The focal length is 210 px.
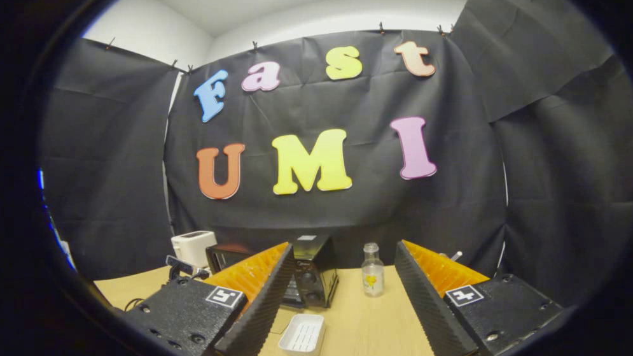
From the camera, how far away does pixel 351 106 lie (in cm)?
87.4

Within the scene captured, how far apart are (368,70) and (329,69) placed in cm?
19.8

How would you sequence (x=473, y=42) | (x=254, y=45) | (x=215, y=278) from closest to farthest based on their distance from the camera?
(x=215, y=278) < (x=473, y=42) < (x=254, y=45)

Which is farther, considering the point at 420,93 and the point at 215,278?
the point at 420,93

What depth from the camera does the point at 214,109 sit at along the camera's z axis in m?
0.99

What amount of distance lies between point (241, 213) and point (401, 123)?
87.1 centimetres

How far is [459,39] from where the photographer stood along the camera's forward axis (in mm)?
664

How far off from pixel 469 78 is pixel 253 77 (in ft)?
3.84

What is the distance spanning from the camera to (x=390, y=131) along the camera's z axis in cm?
82.6

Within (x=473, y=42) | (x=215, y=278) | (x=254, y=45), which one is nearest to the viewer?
(x=215, y=278)

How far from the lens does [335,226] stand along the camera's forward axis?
2.747ft

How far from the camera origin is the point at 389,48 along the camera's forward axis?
0.84 metres

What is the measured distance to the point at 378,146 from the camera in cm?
83.3

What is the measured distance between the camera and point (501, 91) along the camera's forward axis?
0.52 metres

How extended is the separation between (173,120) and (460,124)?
5.034 ft

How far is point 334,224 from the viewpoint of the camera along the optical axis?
33.07 inches

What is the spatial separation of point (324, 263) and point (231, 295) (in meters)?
0.48

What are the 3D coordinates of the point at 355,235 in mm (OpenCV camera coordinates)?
(159, 278, 818)

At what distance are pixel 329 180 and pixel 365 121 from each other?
33.5 cm

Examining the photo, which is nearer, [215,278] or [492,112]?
[215,278]

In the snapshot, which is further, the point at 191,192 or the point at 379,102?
the point at 191,192

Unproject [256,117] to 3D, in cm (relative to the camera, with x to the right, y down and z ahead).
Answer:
(-31.0, -33.9, 96.7)

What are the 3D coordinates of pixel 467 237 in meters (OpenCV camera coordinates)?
(0.654, 0.318, 0.693)
